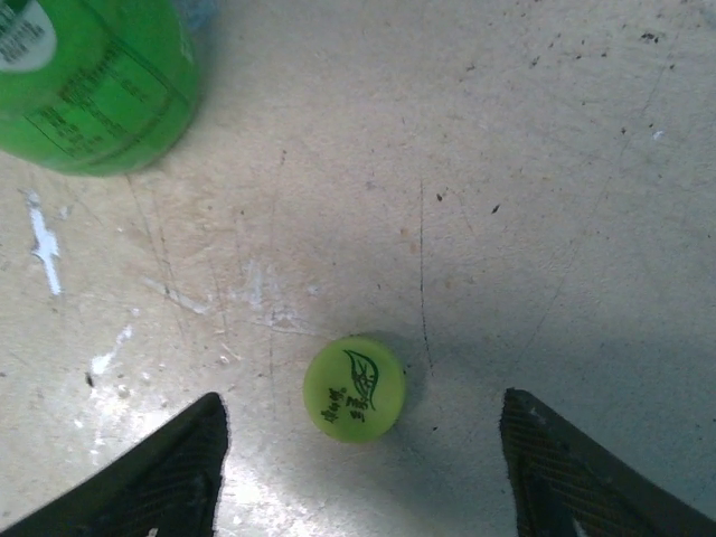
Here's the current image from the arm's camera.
Prompt: Quick check: width of the yellow-green cap? Report lengths in inches. A rough figure will do. Leave out the unit.
Response: 1

Prompt: Could you estimate how far the yellow-green cap is from the camera? Report lengths in inches. A rough figure will do. Leave out the unit.
Response: 5

Prompt: Range to the green bottle? Report lengths in inches. A rough figure will do. Leave out the unit.
Response: 4

